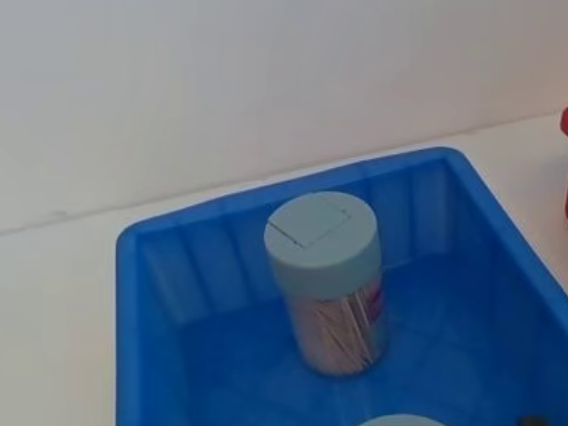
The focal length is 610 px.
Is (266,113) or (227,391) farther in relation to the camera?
(266,113)

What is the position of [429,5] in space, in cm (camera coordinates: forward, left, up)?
(37.2, -9.0, 12.8)

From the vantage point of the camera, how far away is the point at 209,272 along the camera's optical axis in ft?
1.07

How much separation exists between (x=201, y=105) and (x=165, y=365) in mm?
171

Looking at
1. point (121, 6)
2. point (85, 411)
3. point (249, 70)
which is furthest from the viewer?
point (249, 70)

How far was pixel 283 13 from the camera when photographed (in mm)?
362

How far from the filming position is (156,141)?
39.7cm

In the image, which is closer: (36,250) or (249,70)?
(249,70)

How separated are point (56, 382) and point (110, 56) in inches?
7.08

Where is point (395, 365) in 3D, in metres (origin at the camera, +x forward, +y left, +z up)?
(0.296, -0.056, -0.076)

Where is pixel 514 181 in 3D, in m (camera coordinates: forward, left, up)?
(0.391, -0.154, 0.021)

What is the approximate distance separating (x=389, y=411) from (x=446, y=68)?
9.28 inches

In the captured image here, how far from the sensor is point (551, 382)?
0.764ft

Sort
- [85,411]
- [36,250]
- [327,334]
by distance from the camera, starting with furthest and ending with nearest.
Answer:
[36,250], [85,411], [327,334]

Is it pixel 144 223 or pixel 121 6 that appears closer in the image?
pixel 144 223

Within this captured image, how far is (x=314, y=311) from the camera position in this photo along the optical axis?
0.27 meters

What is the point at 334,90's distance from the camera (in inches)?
15.69

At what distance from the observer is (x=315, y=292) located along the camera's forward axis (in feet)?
0.84

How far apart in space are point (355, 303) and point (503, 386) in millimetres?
85

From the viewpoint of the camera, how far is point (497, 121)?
0.44m

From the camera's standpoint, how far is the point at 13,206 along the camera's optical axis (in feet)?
1.34

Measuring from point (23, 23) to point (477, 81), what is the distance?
0.28m

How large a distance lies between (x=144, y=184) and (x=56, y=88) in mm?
81
